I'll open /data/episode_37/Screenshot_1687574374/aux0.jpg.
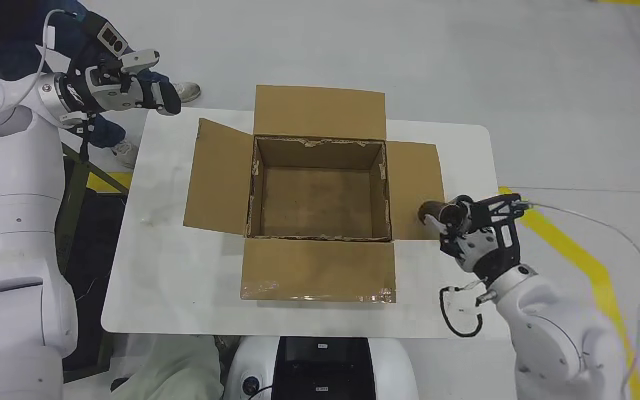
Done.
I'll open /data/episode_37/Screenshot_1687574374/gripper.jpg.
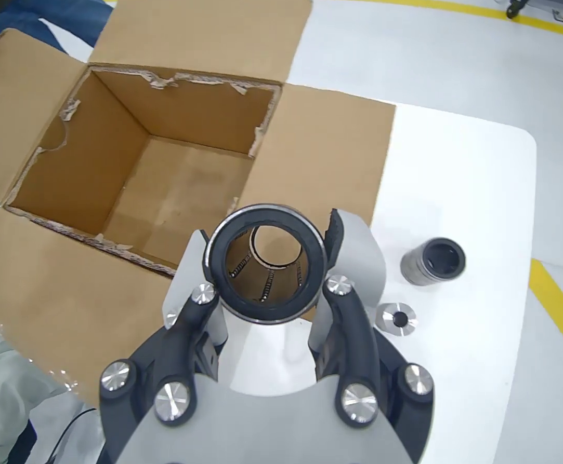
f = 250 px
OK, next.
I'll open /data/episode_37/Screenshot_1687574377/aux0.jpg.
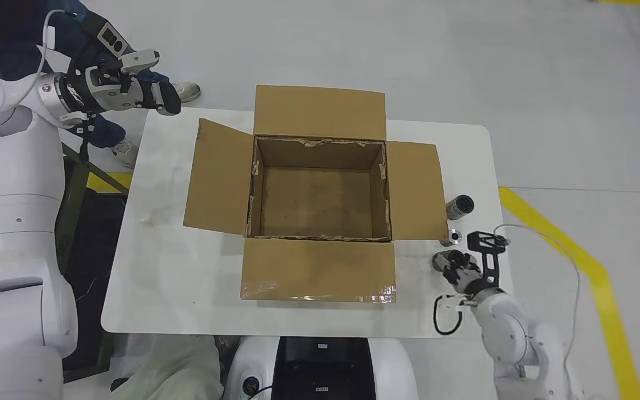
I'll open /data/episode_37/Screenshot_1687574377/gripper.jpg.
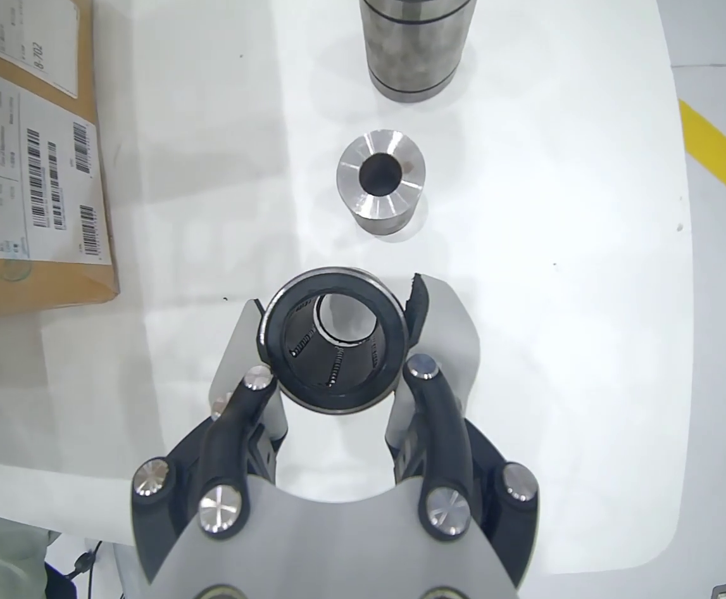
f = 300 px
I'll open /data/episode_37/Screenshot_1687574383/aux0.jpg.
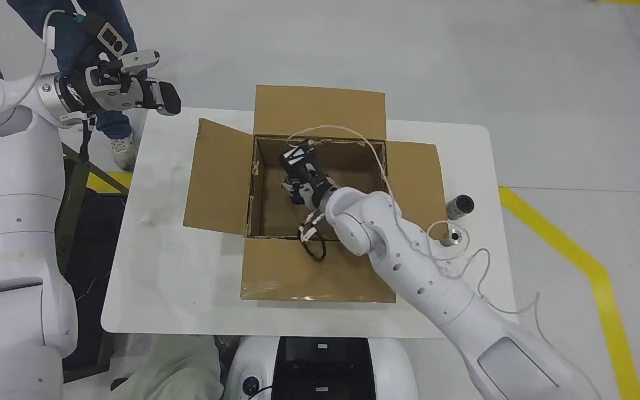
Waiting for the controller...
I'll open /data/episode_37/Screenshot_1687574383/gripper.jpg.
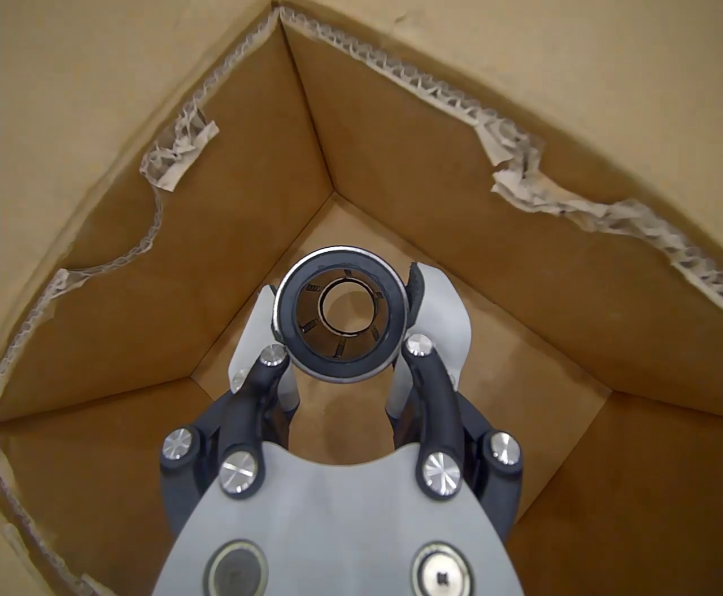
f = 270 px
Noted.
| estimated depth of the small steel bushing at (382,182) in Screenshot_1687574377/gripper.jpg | 130mm |
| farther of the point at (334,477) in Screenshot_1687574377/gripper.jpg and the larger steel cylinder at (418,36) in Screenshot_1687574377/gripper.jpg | the point at (334,477) in Screenshot_1687574377/gripper.jpg |
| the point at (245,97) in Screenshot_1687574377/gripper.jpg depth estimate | 182mm |
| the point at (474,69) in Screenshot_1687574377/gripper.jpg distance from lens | 165mm |
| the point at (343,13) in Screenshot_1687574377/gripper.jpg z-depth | 171mm |
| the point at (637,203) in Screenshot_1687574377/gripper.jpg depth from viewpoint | 160mm |
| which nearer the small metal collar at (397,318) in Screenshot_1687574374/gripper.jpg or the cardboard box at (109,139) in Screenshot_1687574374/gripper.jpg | the small metal collar |
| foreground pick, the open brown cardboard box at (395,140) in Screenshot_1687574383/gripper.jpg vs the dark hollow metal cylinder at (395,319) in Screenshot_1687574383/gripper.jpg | the dark hollow metal cylinder |
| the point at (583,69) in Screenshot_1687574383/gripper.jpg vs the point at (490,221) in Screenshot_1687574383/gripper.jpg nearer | the point at (583,69) in Screenshot_1687574383/gripper.jpg |
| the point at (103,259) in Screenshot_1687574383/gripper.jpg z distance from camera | 111mm |
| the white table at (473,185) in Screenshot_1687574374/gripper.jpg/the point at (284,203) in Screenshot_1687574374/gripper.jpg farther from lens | the white table at (473,185) in Screenshot_1687574374/gripper.jpg |
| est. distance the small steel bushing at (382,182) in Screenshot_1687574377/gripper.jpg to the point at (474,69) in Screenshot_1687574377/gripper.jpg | 102mm |
